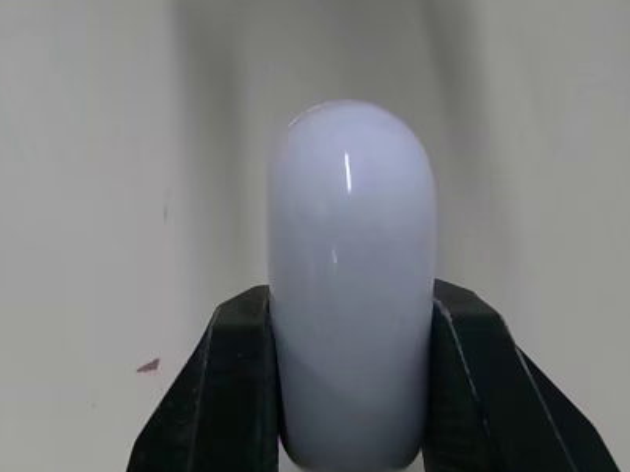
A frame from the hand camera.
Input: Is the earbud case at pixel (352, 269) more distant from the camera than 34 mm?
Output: yes
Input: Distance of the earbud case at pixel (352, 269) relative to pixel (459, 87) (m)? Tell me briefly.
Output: The distance separating pixel (459, 87) and the earbud case at pixel (352, 269) is roughly 0.151 m.
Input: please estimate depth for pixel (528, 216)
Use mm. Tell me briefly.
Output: The distance from the camera to pixel (528, 216) is 204 mm.
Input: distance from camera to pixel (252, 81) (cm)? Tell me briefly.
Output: The camera is separated from pixel (252, 81) by 19.6 cm.
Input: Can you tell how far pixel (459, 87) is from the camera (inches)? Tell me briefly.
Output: Seen from the camera, pixel (459, 87) lies at a depth of 8.1 in.
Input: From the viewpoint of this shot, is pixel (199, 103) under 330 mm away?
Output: yes
